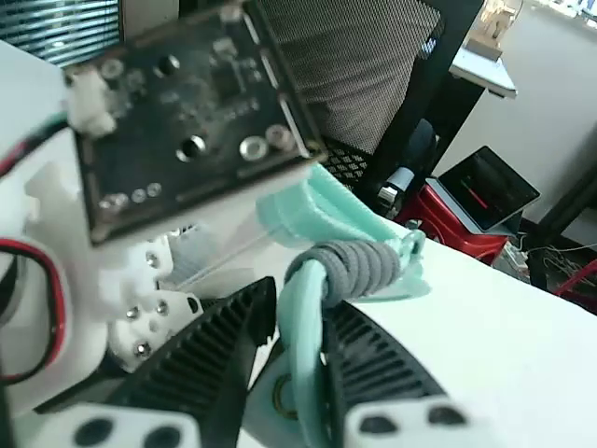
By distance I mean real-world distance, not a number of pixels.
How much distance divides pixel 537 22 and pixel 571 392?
1845 mm

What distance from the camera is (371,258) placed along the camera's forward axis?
13.3 centimetres

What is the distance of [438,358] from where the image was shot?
1.299 feet

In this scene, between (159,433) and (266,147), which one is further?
(266,147)

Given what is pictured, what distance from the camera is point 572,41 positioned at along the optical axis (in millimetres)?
1791

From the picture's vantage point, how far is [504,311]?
0.49 meters

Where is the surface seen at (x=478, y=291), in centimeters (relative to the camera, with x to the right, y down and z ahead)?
(20.2, 7.9, 49.8)

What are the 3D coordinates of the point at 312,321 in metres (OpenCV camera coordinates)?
(0.001, 0.025, 0.108)

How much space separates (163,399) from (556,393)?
457mm

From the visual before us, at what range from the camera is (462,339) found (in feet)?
1.40

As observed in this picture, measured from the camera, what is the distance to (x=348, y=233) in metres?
0.15

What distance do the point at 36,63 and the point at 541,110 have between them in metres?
2.03

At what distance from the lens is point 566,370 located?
0.45m

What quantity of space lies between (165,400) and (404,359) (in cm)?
5.0

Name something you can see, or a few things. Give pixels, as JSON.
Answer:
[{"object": "grey coiled cord", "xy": [345, 265]}]

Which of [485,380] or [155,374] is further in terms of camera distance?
[485,380]

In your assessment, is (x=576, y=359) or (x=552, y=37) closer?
(x=576, y=359)

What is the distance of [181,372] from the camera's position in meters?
0.09
